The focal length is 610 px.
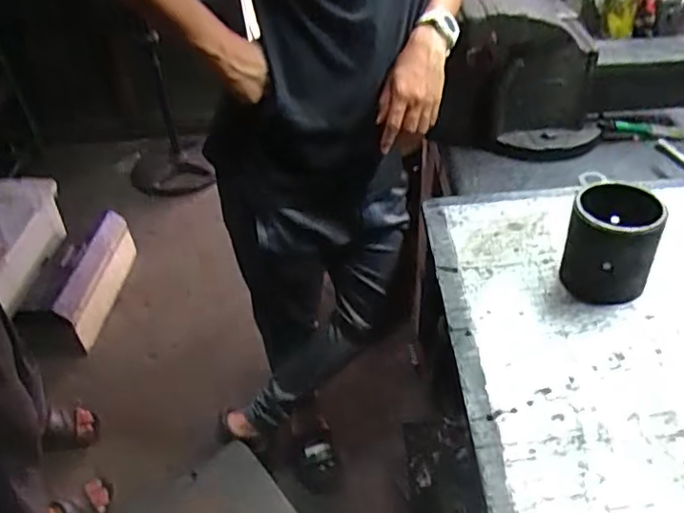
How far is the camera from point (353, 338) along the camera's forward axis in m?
1.404

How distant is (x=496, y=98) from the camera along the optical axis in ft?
3.870

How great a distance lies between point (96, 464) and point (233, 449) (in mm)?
678

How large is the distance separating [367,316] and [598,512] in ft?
2.529

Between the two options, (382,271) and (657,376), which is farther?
(382,271)

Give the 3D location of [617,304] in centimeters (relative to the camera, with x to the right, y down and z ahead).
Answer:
(37.2, 6.5, 81.5)

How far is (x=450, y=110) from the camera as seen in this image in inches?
47.40

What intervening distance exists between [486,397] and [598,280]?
232 mm

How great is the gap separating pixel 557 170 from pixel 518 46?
238 mm

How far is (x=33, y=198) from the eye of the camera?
2070 millimetres

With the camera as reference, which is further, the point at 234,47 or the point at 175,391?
the point at 175,391

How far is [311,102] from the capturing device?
95.0 centimetres

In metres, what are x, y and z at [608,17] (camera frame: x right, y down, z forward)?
(0.718, -0.644, 1.631)

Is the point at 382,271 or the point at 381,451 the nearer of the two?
the point at 382,271

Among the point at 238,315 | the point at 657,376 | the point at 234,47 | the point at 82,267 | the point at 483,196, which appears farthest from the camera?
the point at 238,315

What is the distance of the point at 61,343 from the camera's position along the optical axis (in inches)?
74.62

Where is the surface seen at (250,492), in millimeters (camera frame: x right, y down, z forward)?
(-161, 415, 1083)

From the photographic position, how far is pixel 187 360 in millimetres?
2030

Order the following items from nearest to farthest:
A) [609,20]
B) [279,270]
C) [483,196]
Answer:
1. [483,196]
2. [279,270]
3. [609,20]

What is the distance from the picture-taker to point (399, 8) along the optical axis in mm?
984

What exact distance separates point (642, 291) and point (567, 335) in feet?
0.437

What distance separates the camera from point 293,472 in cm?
161.4

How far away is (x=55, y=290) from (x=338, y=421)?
93.0 centimetres
